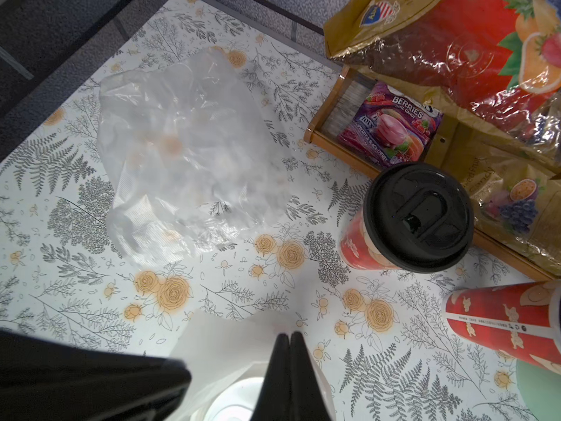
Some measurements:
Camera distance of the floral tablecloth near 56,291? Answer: About 333 mm.
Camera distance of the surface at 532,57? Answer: About 185 mm.
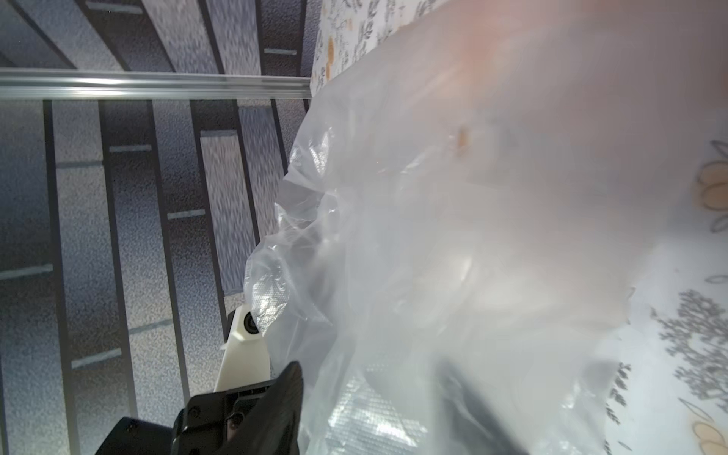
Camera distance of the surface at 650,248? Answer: About 110 mm.
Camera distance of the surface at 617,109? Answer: About 112 mm.
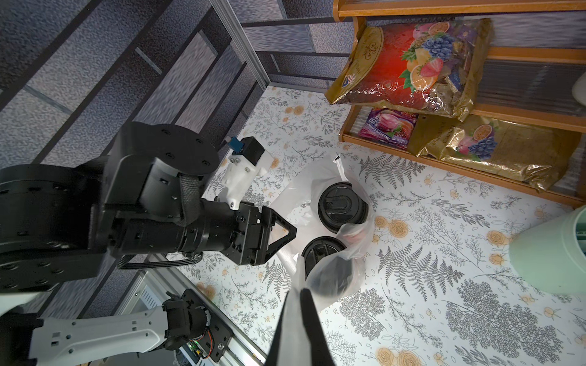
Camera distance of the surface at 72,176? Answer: About 160 mm.
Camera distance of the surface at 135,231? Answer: About 174 mm.
